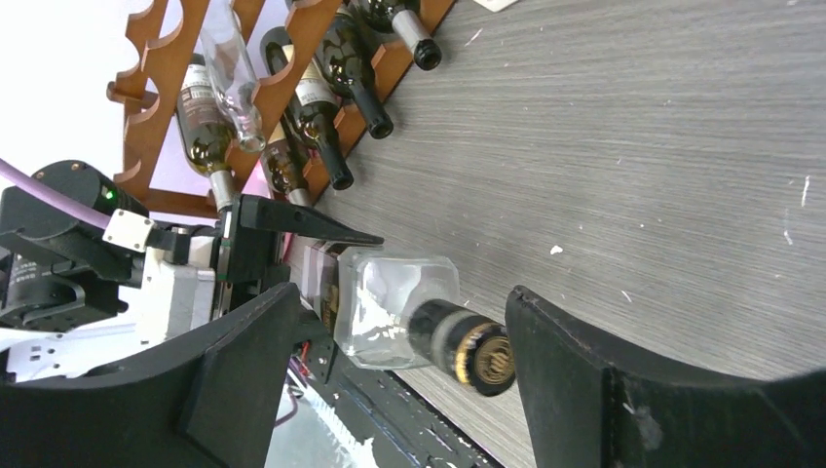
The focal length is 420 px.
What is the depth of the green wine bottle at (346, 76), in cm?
54.8
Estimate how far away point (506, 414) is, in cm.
36.3
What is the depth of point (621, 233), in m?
0.30
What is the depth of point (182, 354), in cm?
8.3
